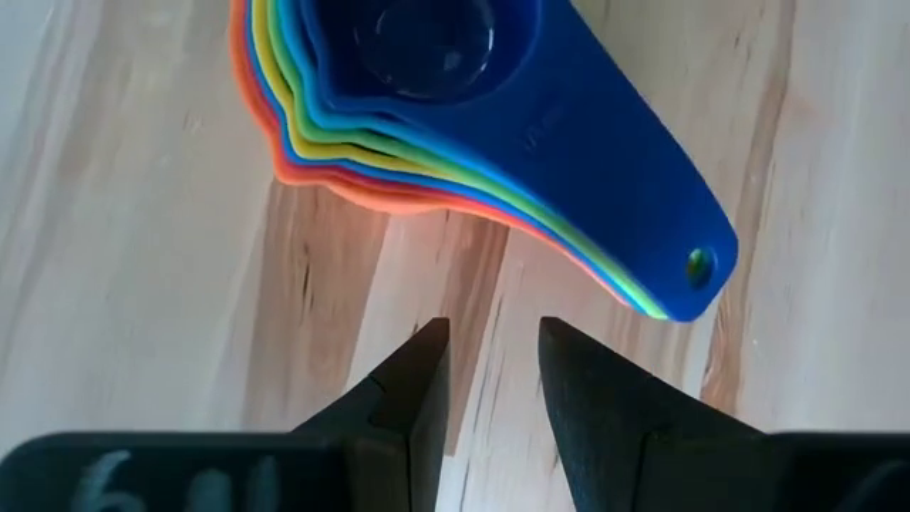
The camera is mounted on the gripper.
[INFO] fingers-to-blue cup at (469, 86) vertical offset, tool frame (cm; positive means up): +6
